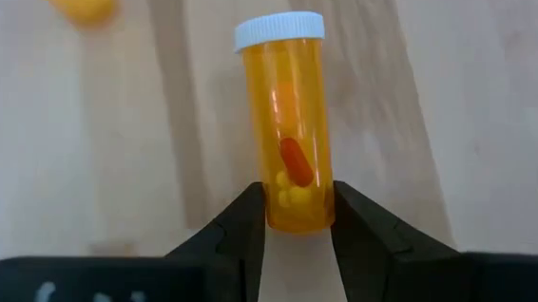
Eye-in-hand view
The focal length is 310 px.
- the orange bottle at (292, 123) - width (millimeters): 21
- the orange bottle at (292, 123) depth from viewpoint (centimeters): 8.9
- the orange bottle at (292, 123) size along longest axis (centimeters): 6.3
